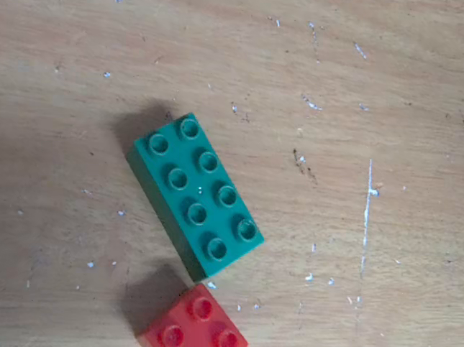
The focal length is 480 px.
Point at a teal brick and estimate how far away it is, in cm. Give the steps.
Pixel: (178, 166)
Edges: (157, 129), (231, 263)
Span in the image = √((231 - 157)² + (263 - 129)²) = 153 px
True span ≈ 6.3 cm
Distance = focal length · true span / span in the image = 480 · 6.3 / 153 = 19.8 cm
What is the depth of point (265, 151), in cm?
24.8
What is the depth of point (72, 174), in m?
0.217
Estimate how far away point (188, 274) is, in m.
0.221
